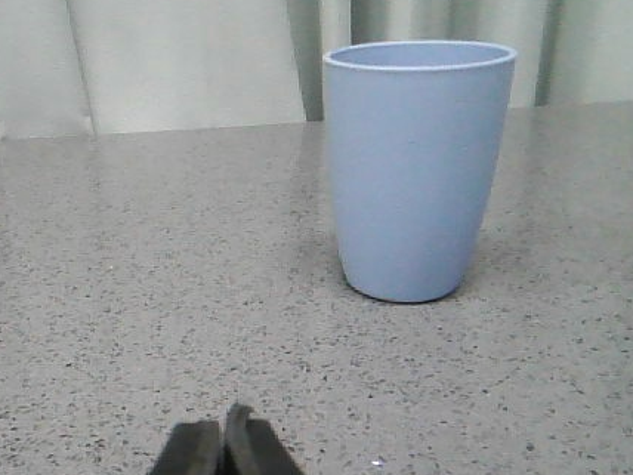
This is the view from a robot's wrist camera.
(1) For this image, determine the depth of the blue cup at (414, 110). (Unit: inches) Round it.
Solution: Its depth is about 11 in.
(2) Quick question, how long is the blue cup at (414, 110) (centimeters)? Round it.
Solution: It's about 12 cm long.
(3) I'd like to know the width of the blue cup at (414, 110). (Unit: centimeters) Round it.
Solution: My estimate is 7 cm.
